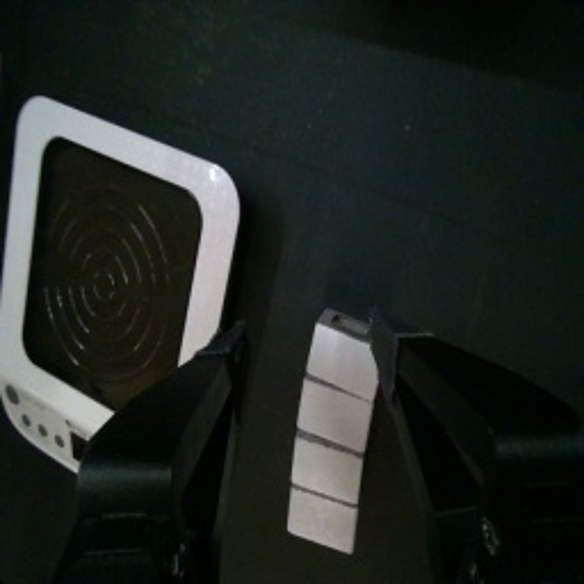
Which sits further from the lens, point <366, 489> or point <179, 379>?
Of point <179, 379> and point <366, 489>, the more remote from the camera is point <366, 489>.
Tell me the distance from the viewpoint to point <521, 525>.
Point <521, 525> sits 0.066 meters from the camera.
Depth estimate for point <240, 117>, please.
The z-distance from the camera to point <240, 117> is 0.223 meters.
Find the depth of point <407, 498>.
The camera sees point <407, 498> at a depth of 0.217 meters.
